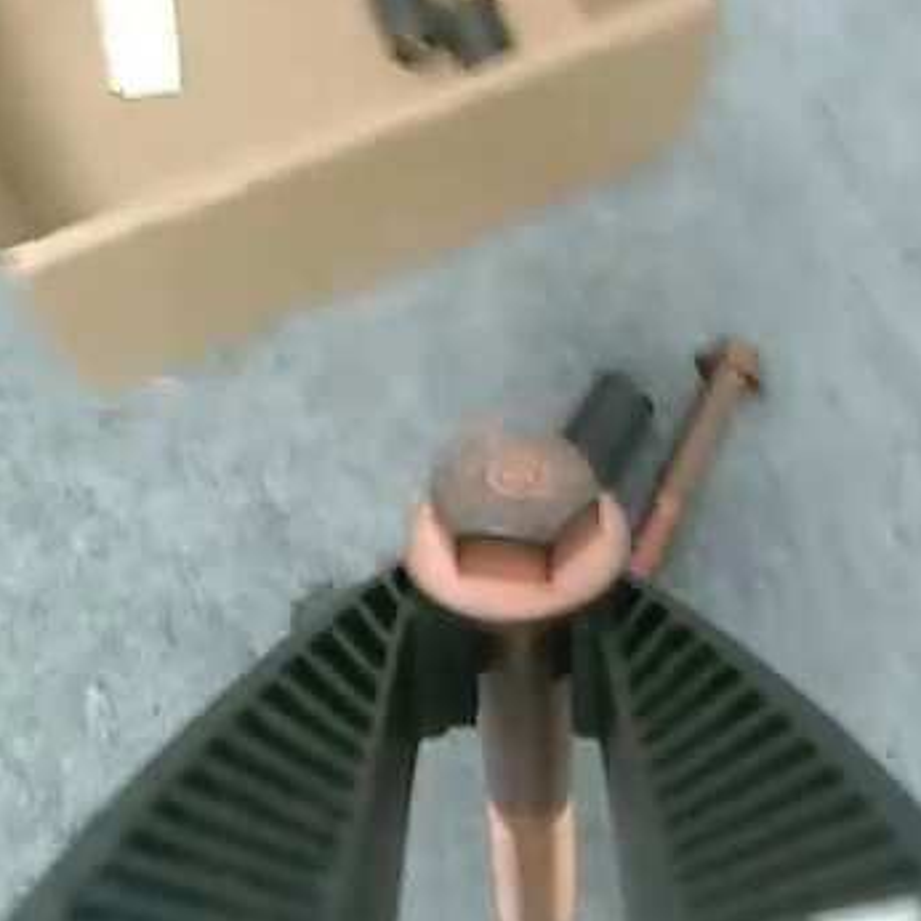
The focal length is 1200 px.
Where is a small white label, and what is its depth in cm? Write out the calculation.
Pixel: (139, 27)
Edge pixels: (98, 35), (177, 25)
Apparent size = sqrt((177 - 98)^2 + (35 - 25)^2) = 80 px
Actual size: about 2.4 cm
Distance = focal length * actual size / apparent size = 1200 * 2.4 / 80 = 36.0 cm
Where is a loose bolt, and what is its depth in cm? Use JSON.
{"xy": [688, 464], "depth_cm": 31.8}
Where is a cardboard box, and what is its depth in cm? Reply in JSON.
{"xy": [352, 216], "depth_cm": 30.8}
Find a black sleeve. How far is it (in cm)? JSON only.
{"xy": [602, 419], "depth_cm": 31.4}
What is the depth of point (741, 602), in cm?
31.3
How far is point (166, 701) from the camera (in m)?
0.293
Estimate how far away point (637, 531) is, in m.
0.314
